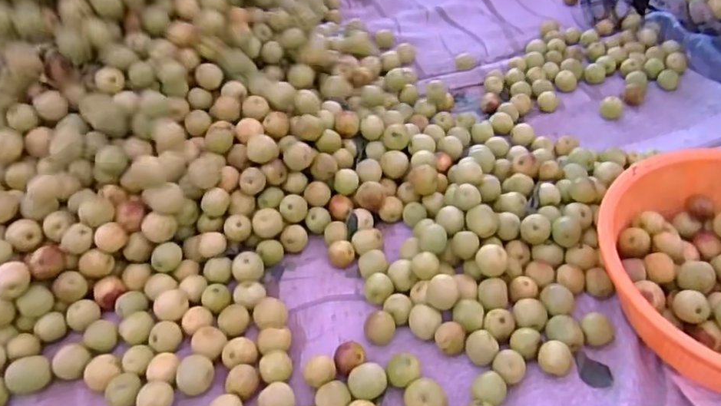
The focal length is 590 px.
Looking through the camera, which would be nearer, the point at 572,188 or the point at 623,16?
the point at 572,188

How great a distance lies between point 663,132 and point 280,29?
1.762ft

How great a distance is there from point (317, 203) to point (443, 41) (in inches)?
16.64

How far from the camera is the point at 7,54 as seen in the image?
63.3 cm

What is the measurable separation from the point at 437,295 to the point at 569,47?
0.525 metres

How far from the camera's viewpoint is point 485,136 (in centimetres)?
74.5

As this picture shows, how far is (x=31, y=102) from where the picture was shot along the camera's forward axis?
2.169 ft

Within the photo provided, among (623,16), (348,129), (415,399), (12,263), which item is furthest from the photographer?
(623,16)

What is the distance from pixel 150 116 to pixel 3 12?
0.187 meters

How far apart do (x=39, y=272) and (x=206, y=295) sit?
15.4 centimetres

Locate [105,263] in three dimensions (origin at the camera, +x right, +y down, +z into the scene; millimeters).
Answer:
(-250, 58, 605)

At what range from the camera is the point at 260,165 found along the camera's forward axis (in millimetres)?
657

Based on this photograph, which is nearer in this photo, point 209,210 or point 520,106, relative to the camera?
point 209,210

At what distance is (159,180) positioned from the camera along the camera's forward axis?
0.594m

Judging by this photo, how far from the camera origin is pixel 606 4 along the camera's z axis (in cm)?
93.5

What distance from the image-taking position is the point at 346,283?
618 millimetres

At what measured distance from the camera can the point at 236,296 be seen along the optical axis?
595 millimetres

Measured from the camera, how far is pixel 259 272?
0.616m

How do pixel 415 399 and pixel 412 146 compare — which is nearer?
pixel 415 399

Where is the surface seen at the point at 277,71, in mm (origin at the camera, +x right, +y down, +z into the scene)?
(-107, -173, 761)

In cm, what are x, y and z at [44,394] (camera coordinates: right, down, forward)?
(-27.7, 16.6, 55.6)

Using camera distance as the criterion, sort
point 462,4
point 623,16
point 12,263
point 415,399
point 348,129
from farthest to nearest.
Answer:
point 462,4
point 623,16
point 348,129
point 12,263
point 415,399

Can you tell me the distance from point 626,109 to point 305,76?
455mm
